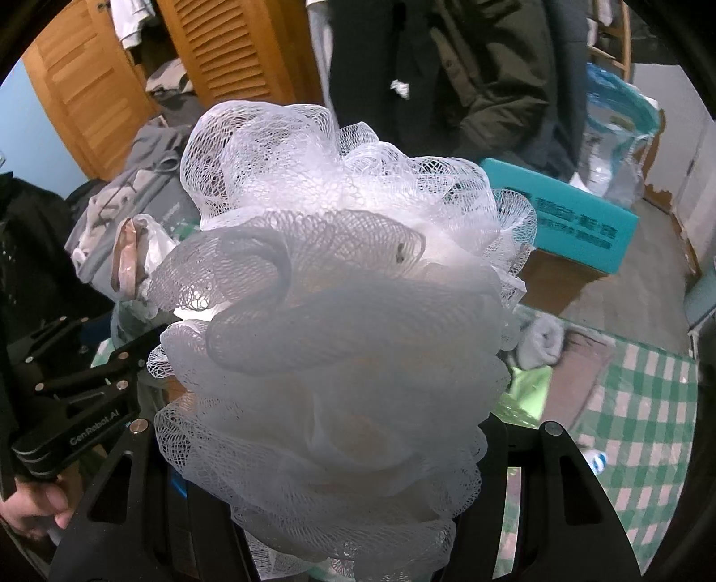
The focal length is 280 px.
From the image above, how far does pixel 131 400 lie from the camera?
9.0 centimetres

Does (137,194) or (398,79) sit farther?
(137,194)

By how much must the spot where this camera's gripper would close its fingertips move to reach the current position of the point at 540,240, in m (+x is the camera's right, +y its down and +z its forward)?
(0.342, -0.123, 0.266)

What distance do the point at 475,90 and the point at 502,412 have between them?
0.524m

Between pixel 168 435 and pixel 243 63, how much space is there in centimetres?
77.0

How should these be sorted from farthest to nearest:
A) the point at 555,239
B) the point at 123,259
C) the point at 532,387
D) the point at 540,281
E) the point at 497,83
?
the point at 540,281 > the point at 555,239 > the point at 497,83 > the point at 532,387 > the point at 123,259

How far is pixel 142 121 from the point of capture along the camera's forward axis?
735 millimetres

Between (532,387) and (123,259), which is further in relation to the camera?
(532,387)

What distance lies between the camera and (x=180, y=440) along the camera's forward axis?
57 mm

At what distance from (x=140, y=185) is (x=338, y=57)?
500mm

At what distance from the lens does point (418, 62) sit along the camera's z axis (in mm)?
339

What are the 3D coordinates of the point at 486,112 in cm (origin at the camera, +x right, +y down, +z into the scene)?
(21.9, -27.7, 32.7)

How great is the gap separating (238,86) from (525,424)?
883 mm

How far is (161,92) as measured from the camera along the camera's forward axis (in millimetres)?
647

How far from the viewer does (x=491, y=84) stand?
0.302m

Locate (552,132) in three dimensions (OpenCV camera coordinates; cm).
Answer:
(34.8, -26.5, 31.1)

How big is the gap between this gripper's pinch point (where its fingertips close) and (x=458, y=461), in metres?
0.078

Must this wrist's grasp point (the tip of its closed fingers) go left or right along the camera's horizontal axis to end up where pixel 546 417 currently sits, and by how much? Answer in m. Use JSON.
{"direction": "right", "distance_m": 0.196}

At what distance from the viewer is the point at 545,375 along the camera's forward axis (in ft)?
0.720

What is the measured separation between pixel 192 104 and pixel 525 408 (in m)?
1.191

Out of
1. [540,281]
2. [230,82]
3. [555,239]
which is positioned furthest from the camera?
[230,82]

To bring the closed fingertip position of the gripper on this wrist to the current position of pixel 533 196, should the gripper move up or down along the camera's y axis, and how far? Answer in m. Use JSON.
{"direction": "up", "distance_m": 0.189}

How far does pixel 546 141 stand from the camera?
12.77 inches

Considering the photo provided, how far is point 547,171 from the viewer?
0.356m

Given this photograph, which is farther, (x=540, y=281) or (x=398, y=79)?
(x=540, y=281)

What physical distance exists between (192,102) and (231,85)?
30.8 cm

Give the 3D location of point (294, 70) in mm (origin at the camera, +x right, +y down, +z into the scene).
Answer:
(-124, -515, 491)
